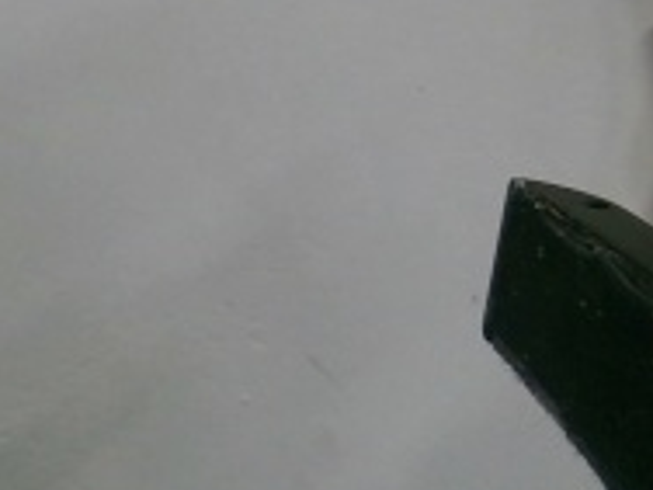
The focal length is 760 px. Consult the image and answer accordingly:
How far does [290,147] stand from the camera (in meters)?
0.185

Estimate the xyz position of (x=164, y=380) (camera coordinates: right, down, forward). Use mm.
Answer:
(-33, 28, 150)

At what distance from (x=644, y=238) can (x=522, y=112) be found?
0.397ft

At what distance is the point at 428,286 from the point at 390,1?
0.283 feet

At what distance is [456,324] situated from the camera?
17.6 cm

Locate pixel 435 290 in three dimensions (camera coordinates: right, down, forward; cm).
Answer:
(2.3, 1.0, 17.8)

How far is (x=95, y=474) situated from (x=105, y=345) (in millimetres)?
26

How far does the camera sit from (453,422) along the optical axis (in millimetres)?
165

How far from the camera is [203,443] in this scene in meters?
0.147

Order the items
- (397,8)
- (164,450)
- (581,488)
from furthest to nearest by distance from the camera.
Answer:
(397,8) → (581,488) → (164,450)

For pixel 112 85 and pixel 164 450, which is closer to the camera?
pixel 164 450

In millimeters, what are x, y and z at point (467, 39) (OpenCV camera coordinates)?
(37, -56, 218)

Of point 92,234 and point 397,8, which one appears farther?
point 397,8

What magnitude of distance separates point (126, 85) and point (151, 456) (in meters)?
0.090

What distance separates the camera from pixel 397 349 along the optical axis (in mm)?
169

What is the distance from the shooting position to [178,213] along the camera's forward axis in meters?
0.168

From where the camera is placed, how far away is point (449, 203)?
7.51 inches

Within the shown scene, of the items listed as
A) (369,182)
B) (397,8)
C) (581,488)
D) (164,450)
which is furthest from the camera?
(397,8)

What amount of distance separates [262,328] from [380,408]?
2.9 cm

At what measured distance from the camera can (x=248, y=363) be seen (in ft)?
0.515

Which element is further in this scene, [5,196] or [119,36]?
[119,36]

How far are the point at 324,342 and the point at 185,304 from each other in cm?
3.1

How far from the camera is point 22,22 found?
18.0 centimetres
